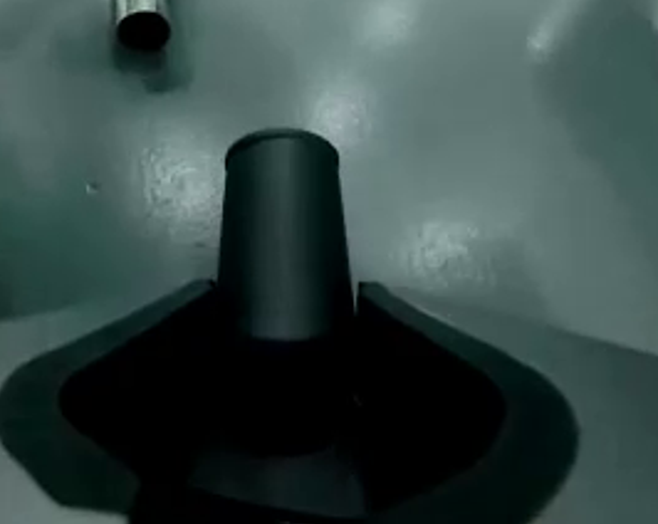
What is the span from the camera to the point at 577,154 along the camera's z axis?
8.26 inches

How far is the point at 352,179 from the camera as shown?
0.204 metres

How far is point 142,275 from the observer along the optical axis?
18.7 centimetres

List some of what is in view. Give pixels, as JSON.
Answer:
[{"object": "nozzle", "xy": [285, 226]}]

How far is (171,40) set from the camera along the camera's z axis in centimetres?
22.7

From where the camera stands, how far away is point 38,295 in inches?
7.11

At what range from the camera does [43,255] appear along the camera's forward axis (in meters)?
0.186

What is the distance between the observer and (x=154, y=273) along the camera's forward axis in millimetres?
187

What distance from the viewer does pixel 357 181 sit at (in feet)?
0.669
